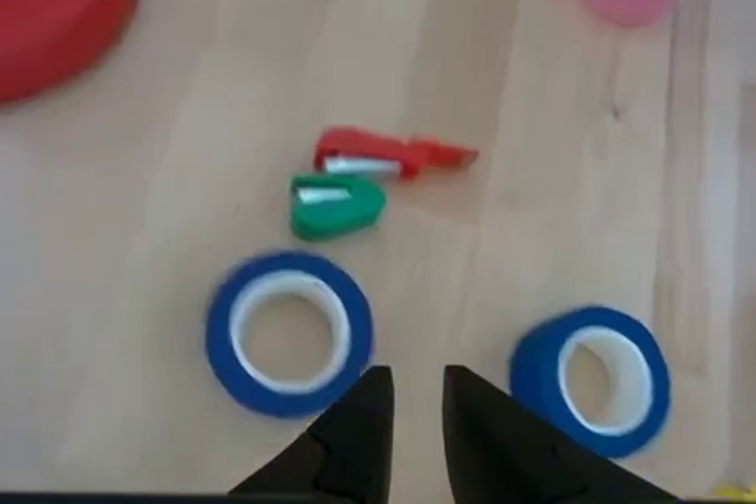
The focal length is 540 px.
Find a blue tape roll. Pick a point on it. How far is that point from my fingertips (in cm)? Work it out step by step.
Where the fingertips would meet: at (414, 389), depth: about 11.0 cm
Blue tape roll: at (597, 329), depth: about 23.1 cm
Forward = object depth - fingertip depth = 23.1 - 11.0 = 12.1 cm
Right of the fingertips: about 9.1 cm
Down from the fingertips: about -0.4 cm
Straight-line distance = sqrt(forward^2 + right^2 + down^2) = sqrt(12.1^2 + 9.1^2 + (-0.4)^2) = 15.1 cm
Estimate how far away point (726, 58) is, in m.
0.318
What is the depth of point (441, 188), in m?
0.254
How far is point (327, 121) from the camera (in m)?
0.249
